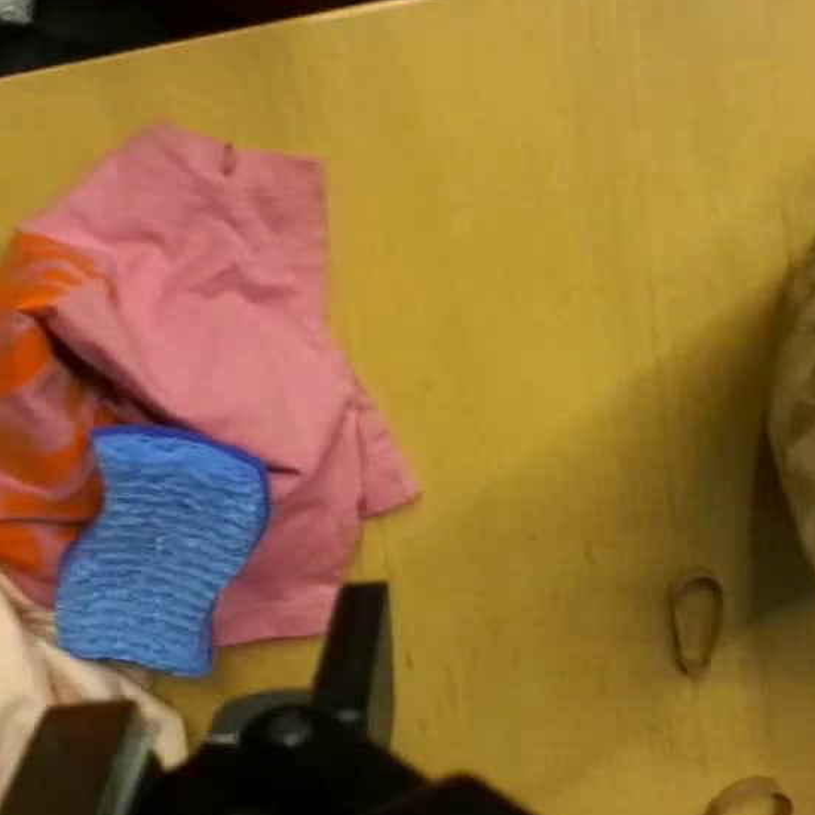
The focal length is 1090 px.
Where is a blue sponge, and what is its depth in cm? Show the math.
Pixel: (164, 550)
Endpoints: (82, 532), (241, 569)
Apparent span = sqrt((241 - 82)**2 + (569 - 532)**2) = 163 px
Actual span ~ 6.2 cm
Depth = focal length * actual span / apparent span = 1090 * 6.2 / 163 = 41.5 cm
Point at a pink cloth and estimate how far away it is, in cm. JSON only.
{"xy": [215, 312], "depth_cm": 44.4}
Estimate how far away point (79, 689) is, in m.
0.454
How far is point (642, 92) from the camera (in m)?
0.464
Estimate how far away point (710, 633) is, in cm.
53.7
